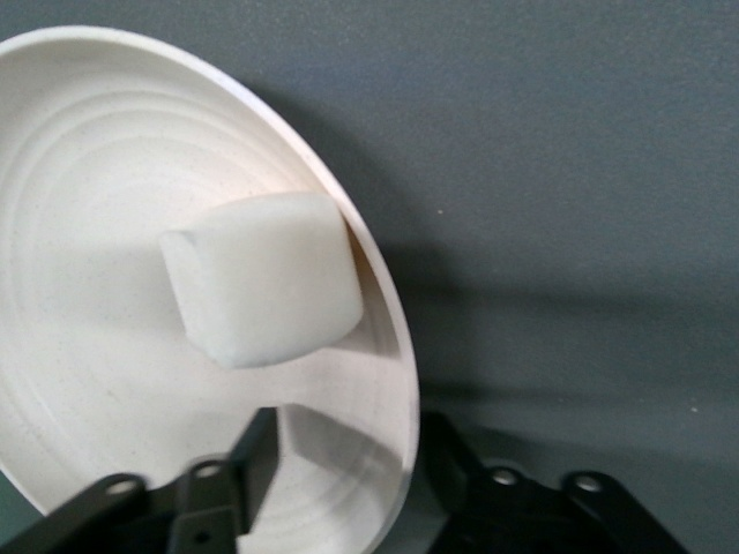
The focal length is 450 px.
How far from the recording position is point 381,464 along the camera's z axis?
0.146 m

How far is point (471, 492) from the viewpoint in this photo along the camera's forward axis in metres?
0.106

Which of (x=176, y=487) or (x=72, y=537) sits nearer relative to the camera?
(x=72, y=537)

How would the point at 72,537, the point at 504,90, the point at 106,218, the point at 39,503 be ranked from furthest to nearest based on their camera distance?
the point at 39,503 → the point at 106,218 → the point at 504,90 → the point at 72,537

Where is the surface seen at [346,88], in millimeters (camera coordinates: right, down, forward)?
(-7, -55, 128)

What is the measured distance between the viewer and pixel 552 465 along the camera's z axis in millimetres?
142

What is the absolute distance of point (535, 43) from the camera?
0.366 ft

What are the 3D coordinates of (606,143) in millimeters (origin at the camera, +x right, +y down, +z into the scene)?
(60, -35, 113)

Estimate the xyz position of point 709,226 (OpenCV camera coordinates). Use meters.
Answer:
(0.085, -0.013, 0.112)

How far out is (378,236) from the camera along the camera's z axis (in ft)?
0.452

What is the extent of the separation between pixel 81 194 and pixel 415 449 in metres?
0.146

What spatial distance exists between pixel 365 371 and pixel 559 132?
9.0cm

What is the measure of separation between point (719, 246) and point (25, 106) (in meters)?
0.209

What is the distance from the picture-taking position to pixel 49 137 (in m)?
0.152

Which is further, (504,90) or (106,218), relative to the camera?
(106,218)

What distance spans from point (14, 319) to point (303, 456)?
131mm

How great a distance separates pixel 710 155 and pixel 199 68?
0.425ft

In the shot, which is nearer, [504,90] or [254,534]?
[504,90]

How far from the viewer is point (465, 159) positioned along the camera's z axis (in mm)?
124

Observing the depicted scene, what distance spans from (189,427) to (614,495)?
0.492ft

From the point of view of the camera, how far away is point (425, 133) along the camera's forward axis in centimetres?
12.5

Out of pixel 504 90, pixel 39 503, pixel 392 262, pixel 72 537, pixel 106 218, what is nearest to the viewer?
pixel 72 537

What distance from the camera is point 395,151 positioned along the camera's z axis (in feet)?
0.424
